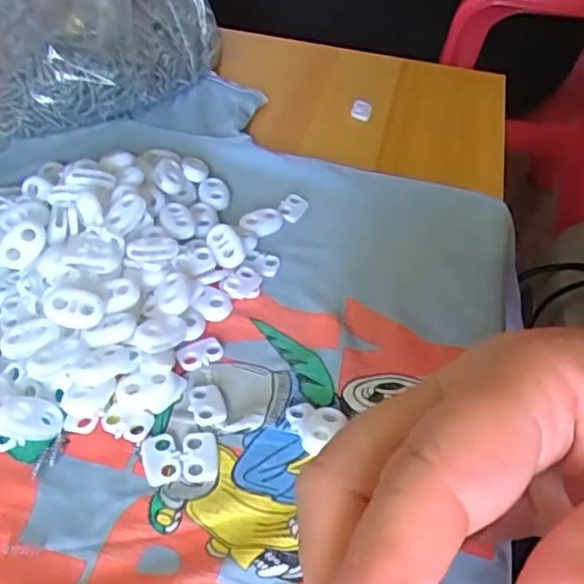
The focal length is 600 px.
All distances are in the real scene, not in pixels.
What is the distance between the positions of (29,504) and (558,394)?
172 millimetres

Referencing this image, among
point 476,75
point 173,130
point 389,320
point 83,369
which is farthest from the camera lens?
point 476,75

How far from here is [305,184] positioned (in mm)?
325

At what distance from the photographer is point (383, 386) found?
24.1cm

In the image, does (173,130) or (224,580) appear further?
(173,130)

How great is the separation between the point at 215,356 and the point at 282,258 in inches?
2.58

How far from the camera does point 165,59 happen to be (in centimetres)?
35.7

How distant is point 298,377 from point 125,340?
0.070 m

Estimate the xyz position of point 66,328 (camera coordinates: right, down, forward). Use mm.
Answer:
(-88, 14, 235)

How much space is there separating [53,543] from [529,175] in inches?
46.39

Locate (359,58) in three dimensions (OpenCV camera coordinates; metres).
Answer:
(0.050, -0.174, 0.447)

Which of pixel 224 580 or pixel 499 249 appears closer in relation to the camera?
pixel 224 580

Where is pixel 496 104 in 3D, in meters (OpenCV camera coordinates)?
(0.156, -0.143, 0.458)

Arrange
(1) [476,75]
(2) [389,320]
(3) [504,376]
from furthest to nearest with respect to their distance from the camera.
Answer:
1. (1) [476,75]
2. (2) [389,320]
3. (3) [504,376]

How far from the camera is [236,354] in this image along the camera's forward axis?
0.248 meters

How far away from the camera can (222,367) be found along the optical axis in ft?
0.794

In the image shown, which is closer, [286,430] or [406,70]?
[286,430]

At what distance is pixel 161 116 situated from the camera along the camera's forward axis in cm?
36.5

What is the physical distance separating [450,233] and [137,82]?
194mm

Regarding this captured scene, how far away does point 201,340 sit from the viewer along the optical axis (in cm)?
24.8

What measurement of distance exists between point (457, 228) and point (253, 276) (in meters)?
0.111

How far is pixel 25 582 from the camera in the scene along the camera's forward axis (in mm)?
184

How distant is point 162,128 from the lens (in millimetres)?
355
